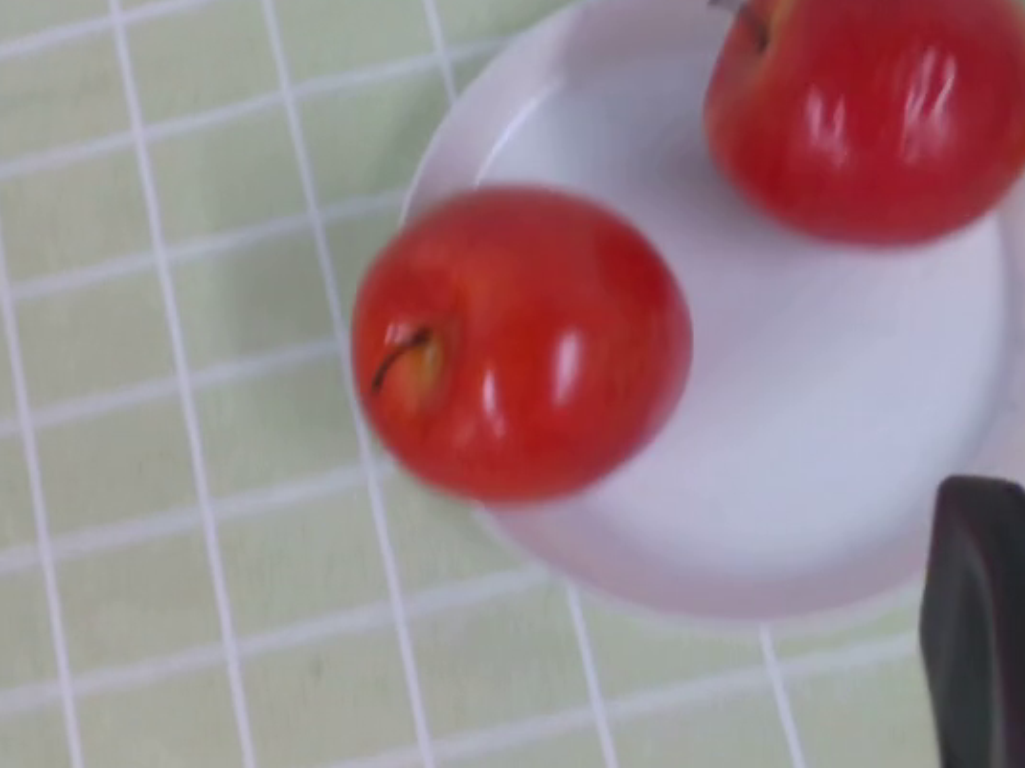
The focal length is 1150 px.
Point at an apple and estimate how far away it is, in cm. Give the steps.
Pixel: (522, 322)
Edge pixels: (393, 451), (641, 234)
Size in pixels = sqrt((641 - 393)^2 + (451 - 234)^2) = 330 px
Real size: about 7.9 cm
Depth = focal length * real size / size in pixels = 1150 * 7.9 / 330 = 27.5 cm
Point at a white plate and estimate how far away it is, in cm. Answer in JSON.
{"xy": [859, 376], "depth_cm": 32.5}
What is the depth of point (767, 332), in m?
0.33
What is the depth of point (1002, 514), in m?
0.10
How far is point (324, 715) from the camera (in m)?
0.32
